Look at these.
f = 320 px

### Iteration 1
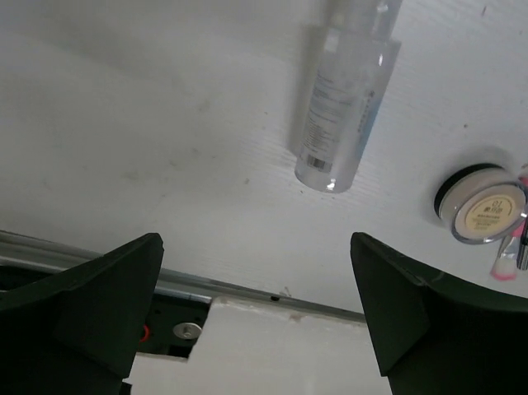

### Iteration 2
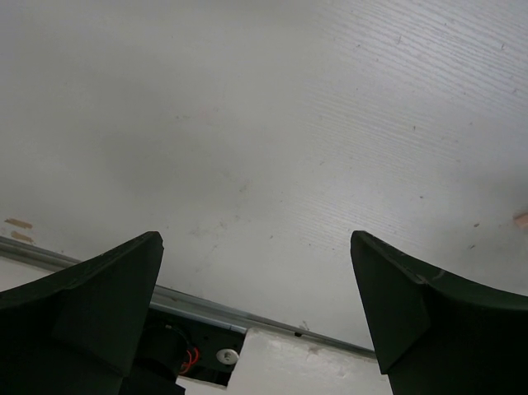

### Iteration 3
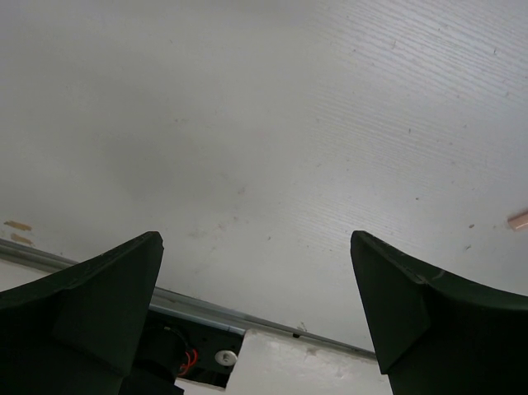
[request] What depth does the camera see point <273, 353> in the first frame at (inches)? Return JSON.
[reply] {"result_in": 15.2}
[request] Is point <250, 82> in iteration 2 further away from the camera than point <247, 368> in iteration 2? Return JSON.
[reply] {"result": false}
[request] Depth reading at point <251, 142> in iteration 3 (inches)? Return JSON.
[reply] {"result_in": 12.8}
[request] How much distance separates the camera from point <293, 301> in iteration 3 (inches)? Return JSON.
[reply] {"result_in": 15.8}
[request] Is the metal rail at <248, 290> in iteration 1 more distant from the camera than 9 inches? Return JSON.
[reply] {"result": true}
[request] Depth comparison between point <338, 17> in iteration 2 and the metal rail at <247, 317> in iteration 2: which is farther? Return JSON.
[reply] {"result": "metal rail at <247, 317> in iteration 2"}
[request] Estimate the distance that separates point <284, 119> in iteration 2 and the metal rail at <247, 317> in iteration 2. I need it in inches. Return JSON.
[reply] {"result_in": 10.0}
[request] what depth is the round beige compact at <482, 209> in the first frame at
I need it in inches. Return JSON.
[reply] {"result_in": 9.6}
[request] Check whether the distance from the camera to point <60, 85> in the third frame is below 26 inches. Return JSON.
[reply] {"result": true}
